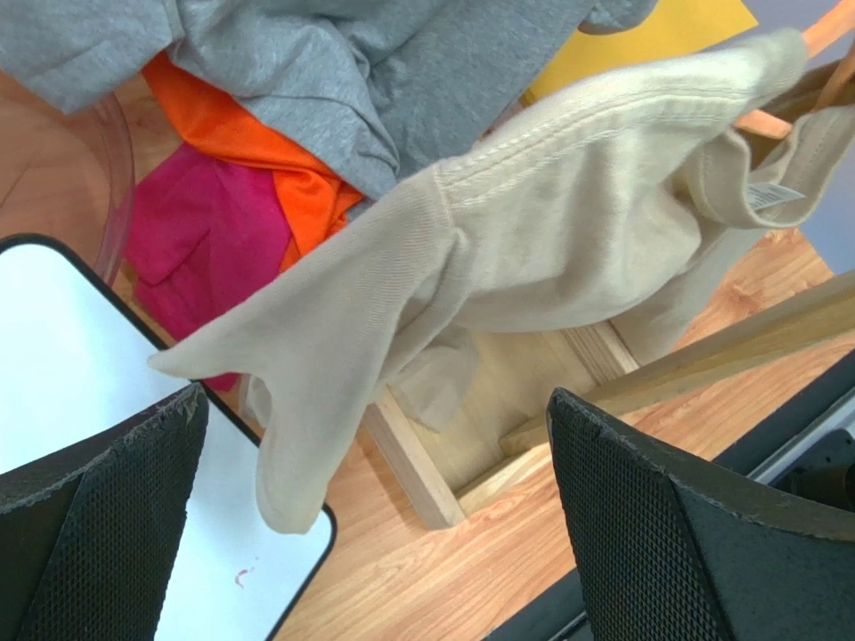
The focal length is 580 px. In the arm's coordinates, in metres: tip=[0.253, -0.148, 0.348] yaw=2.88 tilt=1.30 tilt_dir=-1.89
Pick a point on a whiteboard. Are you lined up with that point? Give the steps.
Whiteboard: pixel (4, 370)
Where the gripper would land if lowered vertically: (280, 520)
Offset right in the image ≈ -0.154 m
Offset up in the image ≈ 0.050 m
Image right, in the arm's axes = (cos(yaw), sin(yaw)) = (cos(2.88), sin(2.88)) = (-0.966, 0.259)
Image up, in the arm's axes = (-sin(yaw), cos(yaw)) = (-0.259, -0.966)
Move = offset right · image right + offset up · image up = -0.154 · (-0.966, 0.259) + 0.050 · (-0.259, -0.966) = (0.136, -0.088) m
Target = tip + move = (0.253, -0.148) + (0.136, -0.088) = (0.389, -0.236) m
Length of the move = √(0.136² + (-0.088)²) = 0.162 m
Lined up (within 0.02 m)? 0.162 ≥ 0.02, so no
